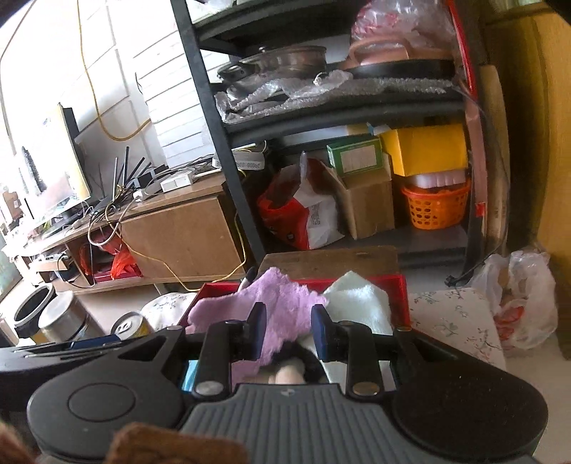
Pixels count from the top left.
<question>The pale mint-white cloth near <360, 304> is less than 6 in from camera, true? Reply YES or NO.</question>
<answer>NO</answer>
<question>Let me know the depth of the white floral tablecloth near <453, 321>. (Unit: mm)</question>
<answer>284 mm</answer>
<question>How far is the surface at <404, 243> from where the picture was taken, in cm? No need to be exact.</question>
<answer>64 cm</answer>
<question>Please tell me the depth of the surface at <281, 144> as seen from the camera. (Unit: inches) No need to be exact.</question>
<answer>35 in</answer>
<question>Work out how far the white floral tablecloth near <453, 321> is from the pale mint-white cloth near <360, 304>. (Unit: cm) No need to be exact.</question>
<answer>16 cm</answer>
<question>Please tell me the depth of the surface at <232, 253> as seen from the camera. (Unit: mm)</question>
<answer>697 mm</answer>
